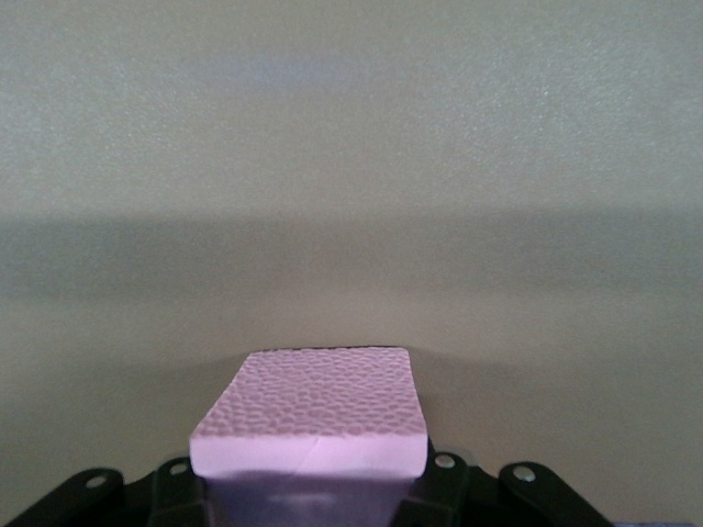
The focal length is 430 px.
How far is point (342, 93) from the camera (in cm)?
14.4
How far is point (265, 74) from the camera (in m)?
0.143
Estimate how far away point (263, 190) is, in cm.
15.0
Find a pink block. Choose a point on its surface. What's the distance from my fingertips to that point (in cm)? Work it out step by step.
Where the fingertips would meet: at (326, 420), depth ~ 16.4 cm
Pink block: at (335, 412), depth ~ 11.1 cm
Forward = object depth - fingertip depth = 11.1 - 16.4 = -5.3 cm
Right of the fingertips ~ 0.6 cm
Down from the fingertips ~ -2.1 cm
Straight-line distance = sqrt(forward**2 + right**2 + down**2) = sqrt((-5.3)**2 + 0.6**2 + (-2.1)**2) = 5.7 cm
